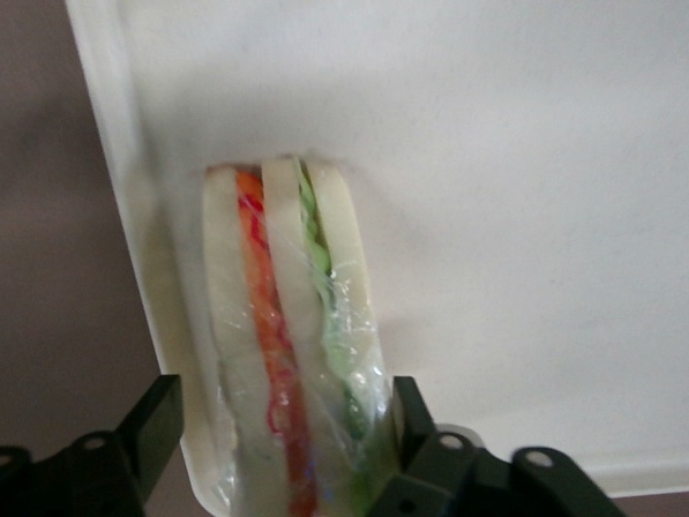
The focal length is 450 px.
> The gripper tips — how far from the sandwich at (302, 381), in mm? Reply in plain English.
Straight-line range from the fingertips to the sandwich at (302, 381): 44 millimetres.
